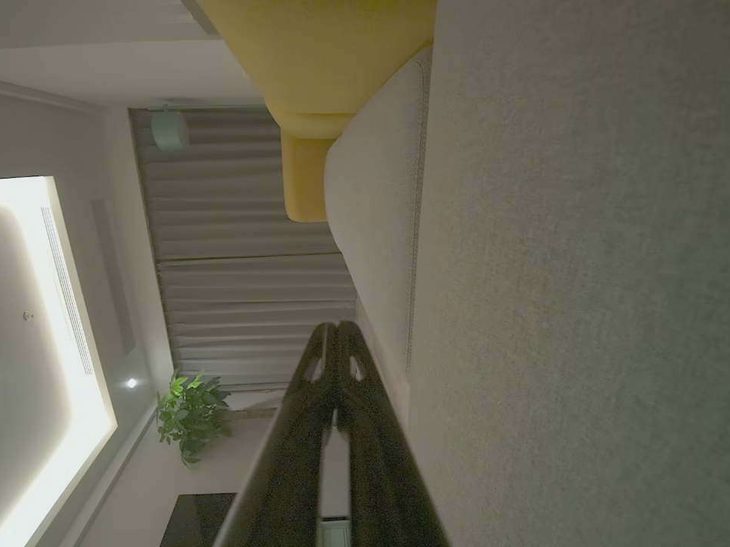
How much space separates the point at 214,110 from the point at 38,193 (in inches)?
63.54

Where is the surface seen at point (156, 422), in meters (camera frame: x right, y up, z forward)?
(-2.203, -1.576, 3.663)

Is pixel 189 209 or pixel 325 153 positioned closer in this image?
pixel 325 153

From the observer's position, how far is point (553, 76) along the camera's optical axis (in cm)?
18.1

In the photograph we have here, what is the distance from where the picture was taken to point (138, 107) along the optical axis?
3.34 meters

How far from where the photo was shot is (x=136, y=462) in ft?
10.21

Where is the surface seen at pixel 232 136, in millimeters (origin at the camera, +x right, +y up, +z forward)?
(-1242, 1281, 3510)

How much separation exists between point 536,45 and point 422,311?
23.4 centimetres

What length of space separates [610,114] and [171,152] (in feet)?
13.09

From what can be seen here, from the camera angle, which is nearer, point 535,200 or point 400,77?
point 535,200

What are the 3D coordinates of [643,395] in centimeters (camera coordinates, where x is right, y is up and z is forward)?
(9.7, -4.2, 13.3)

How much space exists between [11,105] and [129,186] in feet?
3.97

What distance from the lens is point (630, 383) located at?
0.452ft

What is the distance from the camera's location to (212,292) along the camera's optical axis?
3.83m

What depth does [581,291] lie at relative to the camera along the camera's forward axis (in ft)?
0.53

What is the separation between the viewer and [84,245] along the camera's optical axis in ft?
9.74

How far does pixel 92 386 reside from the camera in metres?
3.01

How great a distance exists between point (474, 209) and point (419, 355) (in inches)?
7.01

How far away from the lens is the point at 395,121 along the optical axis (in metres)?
0.60

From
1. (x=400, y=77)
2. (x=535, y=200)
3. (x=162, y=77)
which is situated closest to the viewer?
(x=535, y=200)

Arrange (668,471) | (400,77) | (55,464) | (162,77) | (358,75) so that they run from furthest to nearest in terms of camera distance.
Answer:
(55,464), (162,77), (358,75), (400,77), (668,471)

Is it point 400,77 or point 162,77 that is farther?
point 162,77

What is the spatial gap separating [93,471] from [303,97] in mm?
3486
